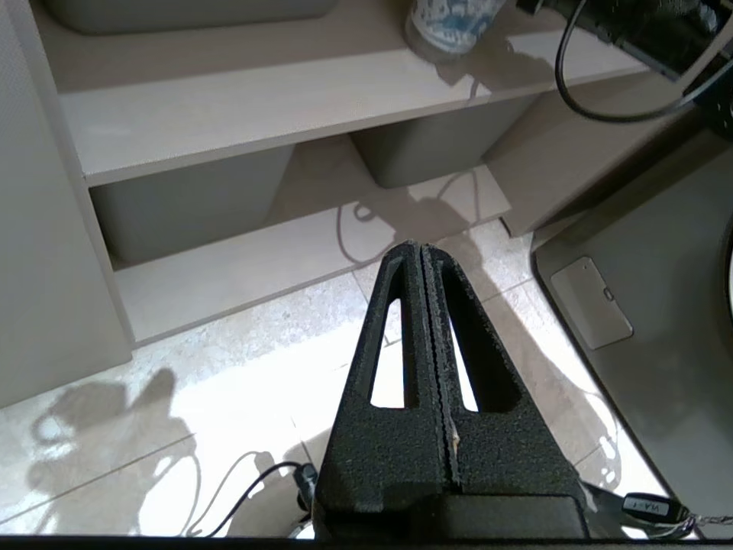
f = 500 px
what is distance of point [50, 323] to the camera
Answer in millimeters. That's 495 mm.
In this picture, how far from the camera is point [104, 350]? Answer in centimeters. The camera is 63.5 cm from point [104, 350].
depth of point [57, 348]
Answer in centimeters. About 55.9 cm from the camera.
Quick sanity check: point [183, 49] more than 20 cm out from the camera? yes
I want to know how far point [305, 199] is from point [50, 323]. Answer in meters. Estimated: 0.495 m.
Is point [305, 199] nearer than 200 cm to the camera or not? yes
